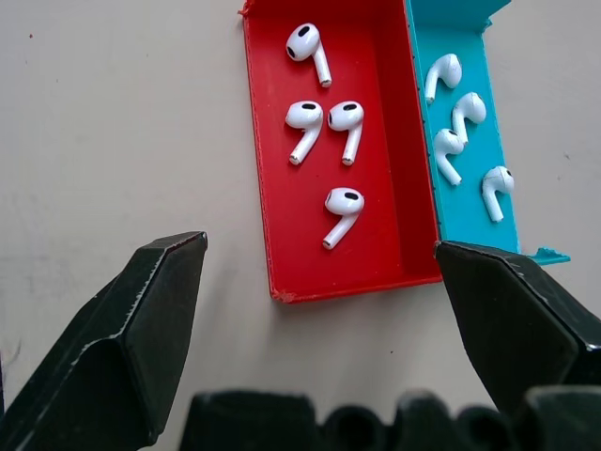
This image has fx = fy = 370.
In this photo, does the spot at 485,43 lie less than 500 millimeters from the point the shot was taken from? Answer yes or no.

Yes

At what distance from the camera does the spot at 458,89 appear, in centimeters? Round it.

~22 centimeters

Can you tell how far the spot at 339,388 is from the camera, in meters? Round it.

~0.18 meters

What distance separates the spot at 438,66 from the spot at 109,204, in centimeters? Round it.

~19 centimeters

